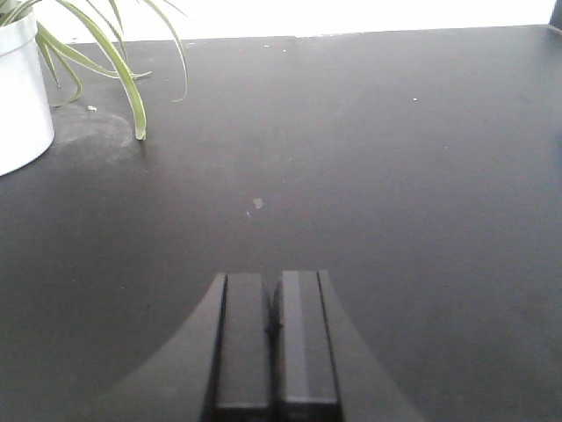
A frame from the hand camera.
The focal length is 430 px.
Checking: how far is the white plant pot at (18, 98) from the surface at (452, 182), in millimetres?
408
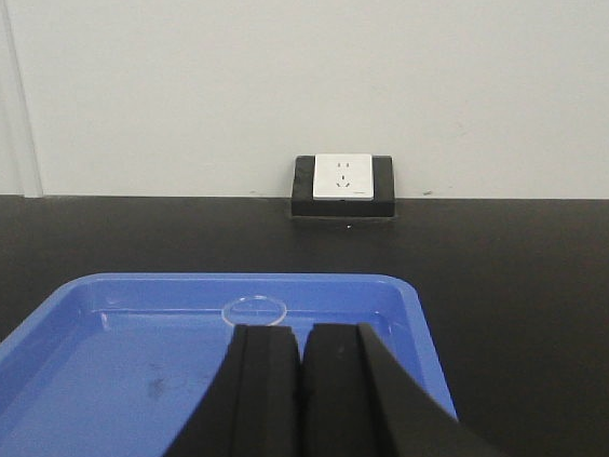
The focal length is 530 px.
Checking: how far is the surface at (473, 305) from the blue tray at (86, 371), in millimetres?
341
